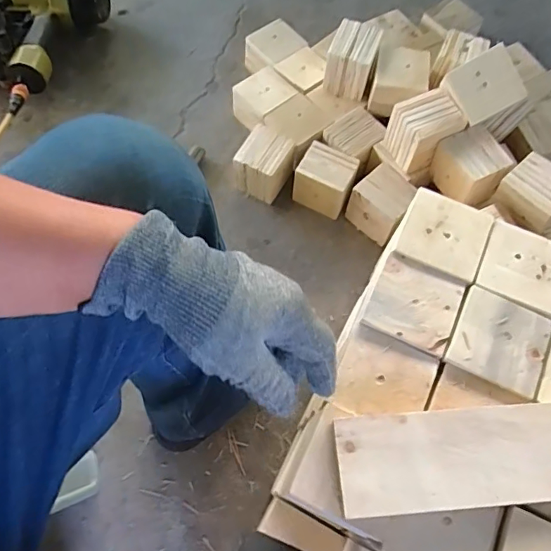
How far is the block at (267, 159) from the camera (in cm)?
90.0
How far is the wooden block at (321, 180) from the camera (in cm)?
89.5
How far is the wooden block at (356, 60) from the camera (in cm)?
91.5
